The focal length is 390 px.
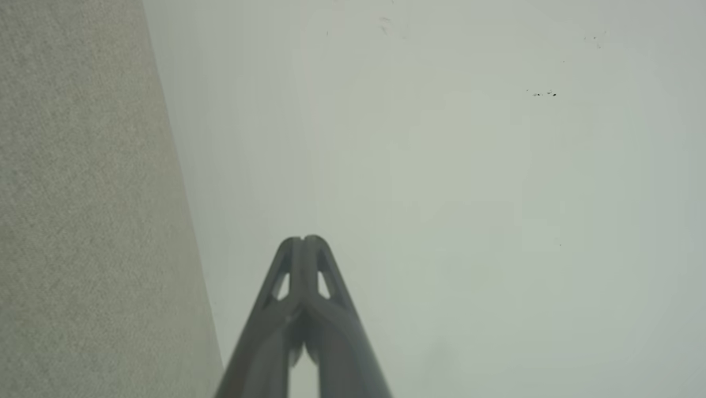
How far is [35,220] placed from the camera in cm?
17.2

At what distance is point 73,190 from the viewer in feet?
0.655

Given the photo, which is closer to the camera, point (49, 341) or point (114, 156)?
point (49, 341)

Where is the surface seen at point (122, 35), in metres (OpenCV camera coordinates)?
(-0.161, -0.115, 0.260)

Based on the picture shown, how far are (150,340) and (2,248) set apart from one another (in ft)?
0.532

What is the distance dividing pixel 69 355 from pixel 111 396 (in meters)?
0.059

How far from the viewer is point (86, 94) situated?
21.5 centimetres

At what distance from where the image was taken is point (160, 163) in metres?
0.315

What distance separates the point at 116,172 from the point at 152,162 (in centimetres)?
5.9

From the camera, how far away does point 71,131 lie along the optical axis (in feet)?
0.658

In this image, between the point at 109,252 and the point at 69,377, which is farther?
the point at 109,252

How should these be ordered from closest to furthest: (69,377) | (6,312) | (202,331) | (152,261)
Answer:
(6,312) < (69,377) < (152,261) < (202,331)

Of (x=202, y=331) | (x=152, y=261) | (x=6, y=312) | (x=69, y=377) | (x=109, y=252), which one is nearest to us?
(x=6, y=312)

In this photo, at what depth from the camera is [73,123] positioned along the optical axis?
7.96 inches

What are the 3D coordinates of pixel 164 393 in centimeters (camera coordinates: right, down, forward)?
(-16.2, 16.9, 31.1)

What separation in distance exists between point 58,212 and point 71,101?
0.204 feet

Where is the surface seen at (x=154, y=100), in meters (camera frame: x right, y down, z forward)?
(-0.165, -0.082, 0.313)

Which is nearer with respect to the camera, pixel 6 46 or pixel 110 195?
pixel 6 46

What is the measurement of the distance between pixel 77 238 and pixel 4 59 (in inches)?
3.78

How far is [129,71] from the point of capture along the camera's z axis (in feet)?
0.882

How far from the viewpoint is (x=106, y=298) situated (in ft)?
0.748

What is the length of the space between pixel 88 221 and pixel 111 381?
10.8 centimetres

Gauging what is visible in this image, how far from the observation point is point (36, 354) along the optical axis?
0.168 meters
